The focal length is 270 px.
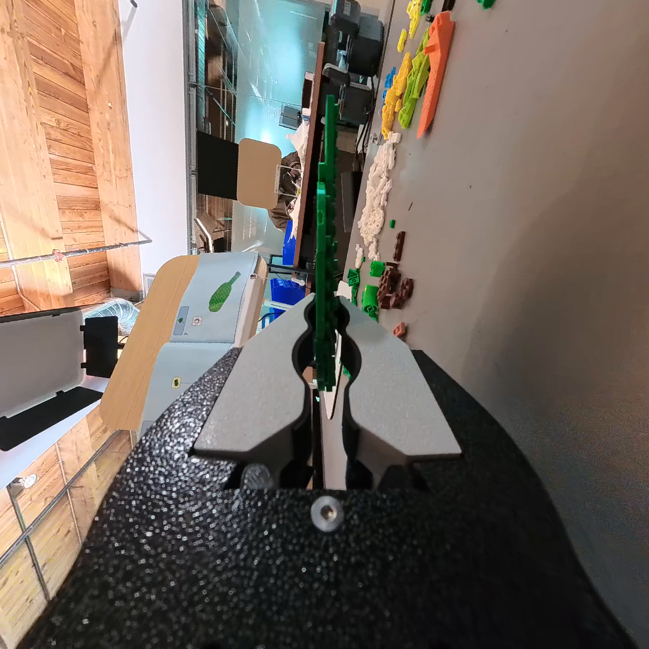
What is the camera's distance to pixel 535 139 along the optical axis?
101mm

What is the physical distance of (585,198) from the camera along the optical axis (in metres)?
0.079

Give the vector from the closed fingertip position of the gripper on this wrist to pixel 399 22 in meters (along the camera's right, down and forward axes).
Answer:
(0.096, -0.370, 0.195)

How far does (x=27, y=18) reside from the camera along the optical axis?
93.22 inches

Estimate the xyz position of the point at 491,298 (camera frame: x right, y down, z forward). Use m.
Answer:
(0.069, -0.011, 0.112)

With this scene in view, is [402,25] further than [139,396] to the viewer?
No

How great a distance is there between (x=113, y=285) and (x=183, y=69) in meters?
2.818

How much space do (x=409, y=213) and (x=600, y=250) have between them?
163 millimetres

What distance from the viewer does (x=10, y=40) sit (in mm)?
1980

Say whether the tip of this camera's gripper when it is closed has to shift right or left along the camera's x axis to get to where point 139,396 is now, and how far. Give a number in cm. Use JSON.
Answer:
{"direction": "left", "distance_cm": 29.5}

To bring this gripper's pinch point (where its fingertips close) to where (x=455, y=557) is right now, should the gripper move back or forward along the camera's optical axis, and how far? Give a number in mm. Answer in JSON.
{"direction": "back", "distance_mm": 108}

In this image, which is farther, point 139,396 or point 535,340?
point 139,396

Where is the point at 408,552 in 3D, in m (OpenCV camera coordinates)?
(0.014, 0.038, 0.045)

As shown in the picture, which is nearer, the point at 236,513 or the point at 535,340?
the point at 236,513

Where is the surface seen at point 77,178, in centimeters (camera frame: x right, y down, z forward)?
(-279.6, -165.0, 308.8)

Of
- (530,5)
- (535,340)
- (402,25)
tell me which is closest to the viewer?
(535,340)

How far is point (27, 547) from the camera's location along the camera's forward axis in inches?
119.67

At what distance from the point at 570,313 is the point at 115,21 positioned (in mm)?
4802

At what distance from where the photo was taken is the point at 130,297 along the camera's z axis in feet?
12.859

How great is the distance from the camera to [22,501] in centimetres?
292.2

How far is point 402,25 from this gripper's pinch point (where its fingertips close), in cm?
40.5

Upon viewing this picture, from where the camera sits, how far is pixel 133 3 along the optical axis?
279.9 centimetres

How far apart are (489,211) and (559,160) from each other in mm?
32

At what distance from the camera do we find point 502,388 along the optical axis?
0.101 meters

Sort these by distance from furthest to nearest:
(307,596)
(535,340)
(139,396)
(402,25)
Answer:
(139,396) > (402,25) > (535,340) > (307,596)

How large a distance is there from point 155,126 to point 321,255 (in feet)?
14.594

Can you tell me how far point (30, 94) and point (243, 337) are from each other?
3286 mm
